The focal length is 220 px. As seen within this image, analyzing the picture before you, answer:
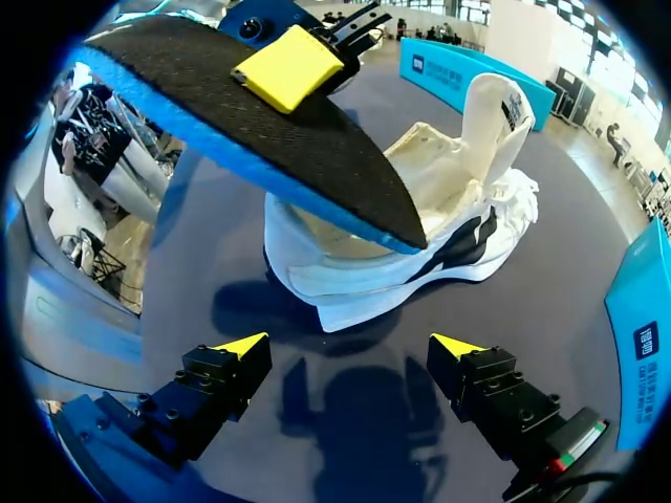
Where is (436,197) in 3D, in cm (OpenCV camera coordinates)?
(7.8, -5.5, 18.4)

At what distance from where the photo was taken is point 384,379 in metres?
0.161

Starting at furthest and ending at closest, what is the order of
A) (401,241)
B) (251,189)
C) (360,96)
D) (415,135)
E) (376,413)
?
(360,96) → (251,189) → (376,413) → (415,135) → (401,241)

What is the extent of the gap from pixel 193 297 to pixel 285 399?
153 millimetres

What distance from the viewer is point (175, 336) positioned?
180mm

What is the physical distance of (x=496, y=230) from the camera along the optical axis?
161 mm

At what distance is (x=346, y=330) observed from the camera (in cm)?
18.3

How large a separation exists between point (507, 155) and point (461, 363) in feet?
0.359

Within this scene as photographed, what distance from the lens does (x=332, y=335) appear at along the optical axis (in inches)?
7.13

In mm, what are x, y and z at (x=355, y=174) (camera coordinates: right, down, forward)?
(2, -25, 63)

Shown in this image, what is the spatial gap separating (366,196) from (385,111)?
1.349 ft

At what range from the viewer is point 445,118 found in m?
0.349

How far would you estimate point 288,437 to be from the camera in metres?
0.137

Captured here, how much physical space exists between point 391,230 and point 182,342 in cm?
24.8

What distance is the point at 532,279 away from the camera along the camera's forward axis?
18.9 cm

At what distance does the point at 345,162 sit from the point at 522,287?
9.30 inches

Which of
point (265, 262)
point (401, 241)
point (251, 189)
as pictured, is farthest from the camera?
point (251, 189)

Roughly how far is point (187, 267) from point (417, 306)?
26.9 cm

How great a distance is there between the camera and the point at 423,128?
123 millimetres

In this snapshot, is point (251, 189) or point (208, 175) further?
point (208, 175)

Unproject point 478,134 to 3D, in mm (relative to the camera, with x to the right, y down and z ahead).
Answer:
(91, -87, 119)

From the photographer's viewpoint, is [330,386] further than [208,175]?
No

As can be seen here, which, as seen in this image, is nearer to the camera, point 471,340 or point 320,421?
point 320,421
